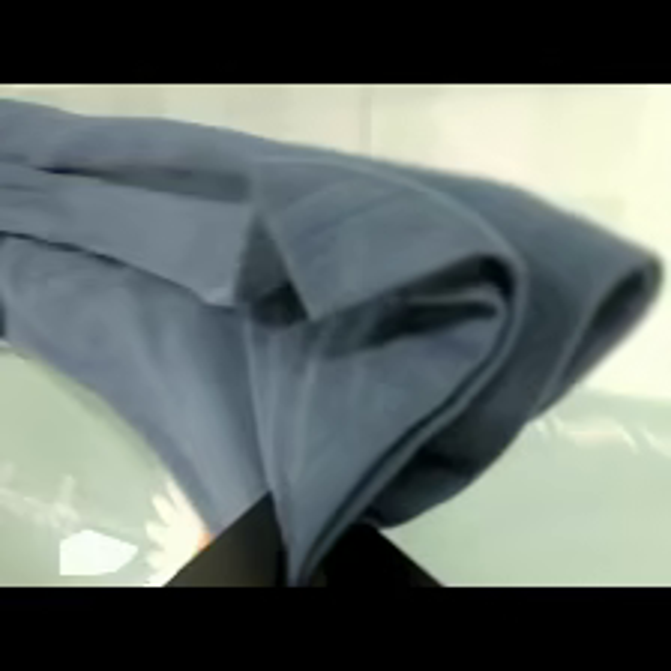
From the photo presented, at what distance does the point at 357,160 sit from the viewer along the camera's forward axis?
0.320 m

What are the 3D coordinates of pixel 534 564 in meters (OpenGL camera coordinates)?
(0.114, -0.090, -0.321)

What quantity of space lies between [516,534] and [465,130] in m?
0.185

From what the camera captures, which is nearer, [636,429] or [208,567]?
[208,567]

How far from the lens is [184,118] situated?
37.4 centimetres

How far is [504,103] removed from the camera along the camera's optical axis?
284 mm

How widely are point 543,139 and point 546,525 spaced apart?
0.170 meters

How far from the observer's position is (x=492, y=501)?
1.069 ft

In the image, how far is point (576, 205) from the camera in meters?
0.279

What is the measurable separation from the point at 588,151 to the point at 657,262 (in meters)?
0.051

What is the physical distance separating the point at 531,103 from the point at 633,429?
0.464ft

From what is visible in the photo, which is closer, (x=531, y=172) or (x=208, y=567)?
(x=208, y=567)

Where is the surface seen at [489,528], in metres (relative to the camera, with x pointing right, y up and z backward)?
(0.095, -0.075, -0.329)

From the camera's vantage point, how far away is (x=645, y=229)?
0.880 ft

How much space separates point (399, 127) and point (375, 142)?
13 mm

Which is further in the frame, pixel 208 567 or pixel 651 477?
pixel 651 477

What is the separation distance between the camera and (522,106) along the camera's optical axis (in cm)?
28.1

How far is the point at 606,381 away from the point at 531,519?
0.073 meters

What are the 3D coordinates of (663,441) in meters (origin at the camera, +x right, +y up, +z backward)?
(0.154, -0.029, -0.284)

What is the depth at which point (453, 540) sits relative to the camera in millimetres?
340

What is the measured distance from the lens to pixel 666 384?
0.915 ft
